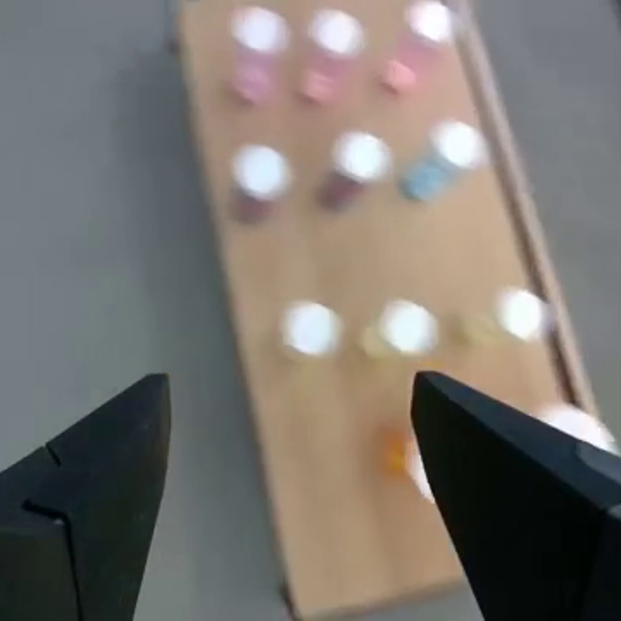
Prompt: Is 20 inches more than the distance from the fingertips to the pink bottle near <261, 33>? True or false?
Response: True

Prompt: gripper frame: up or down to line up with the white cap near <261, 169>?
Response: Move up.

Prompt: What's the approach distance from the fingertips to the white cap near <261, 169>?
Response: 8.1 inches from the fingertips.

